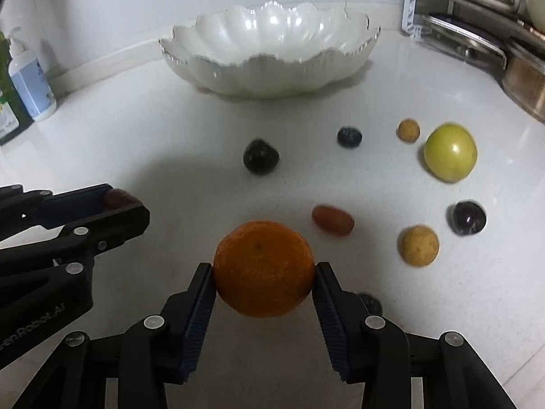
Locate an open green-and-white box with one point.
I can't tell, because I don't see any open green-and-white box.
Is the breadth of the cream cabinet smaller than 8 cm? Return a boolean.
I can't see the cream cabinet here.
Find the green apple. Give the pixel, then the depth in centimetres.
column 450, row 152, 17.7 cm
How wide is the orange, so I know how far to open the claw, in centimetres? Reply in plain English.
About 4.1 cm, judging by the image.
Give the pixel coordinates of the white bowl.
column 269, row 61
